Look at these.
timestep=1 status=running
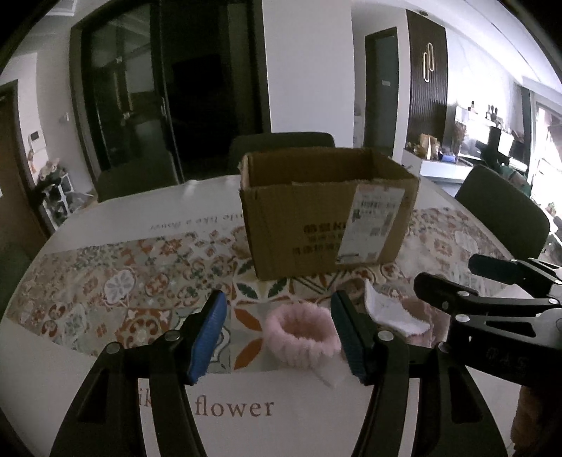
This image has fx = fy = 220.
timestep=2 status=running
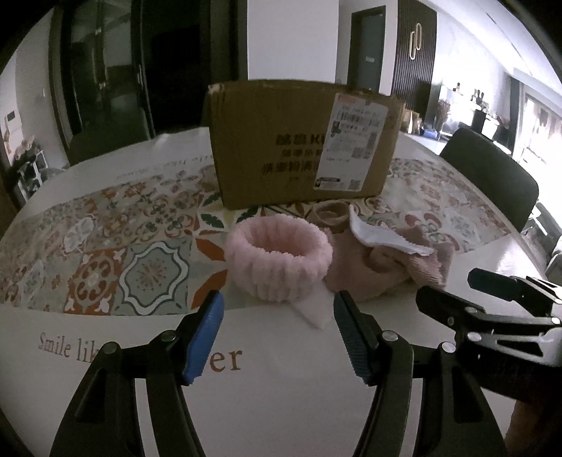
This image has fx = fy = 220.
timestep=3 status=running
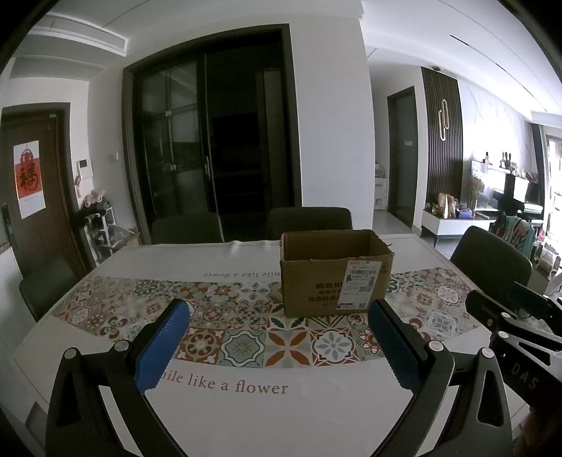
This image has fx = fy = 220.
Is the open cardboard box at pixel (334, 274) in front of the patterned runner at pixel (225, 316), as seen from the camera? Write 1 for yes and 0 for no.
1
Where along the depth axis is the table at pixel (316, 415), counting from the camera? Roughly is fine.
About 25 cm from the camera.
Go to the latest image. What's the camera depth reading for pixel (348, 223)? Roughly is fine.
Looks like 88 cm.
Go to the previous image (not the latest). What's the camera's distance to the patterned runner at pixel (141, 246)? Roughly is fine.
I'd say 23 cm.
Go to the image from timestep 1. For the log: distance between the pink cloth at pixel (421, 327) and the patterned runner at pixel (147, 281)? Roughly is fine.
About 42 cm.
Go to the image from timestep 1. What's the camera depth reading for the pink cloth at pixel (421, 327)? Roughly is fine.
I'd estimate 19 cm.
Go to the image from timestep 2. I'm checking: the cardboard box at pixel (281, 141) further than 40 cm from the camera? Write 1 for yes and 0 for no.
0
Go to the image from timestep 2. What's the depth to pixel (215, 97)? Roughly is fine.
Roughly 17 cm from the viewpoint.
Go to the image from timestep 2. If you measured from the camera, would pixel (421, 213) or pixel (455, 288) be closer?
Pixel (455, 288), I think.
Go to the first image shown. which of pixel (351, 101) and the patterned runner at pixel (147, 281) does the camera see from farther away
pixel (351, 101)
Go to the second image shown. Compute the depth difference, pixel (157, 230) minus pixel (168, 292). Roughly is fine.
Roughly 6 cm.
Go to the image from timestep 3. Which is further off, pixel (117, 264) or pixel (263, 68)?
It would be pixel (263, 68).
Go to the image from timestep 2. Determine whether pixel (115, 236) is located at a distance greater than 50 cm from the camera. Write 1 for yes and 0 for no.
0
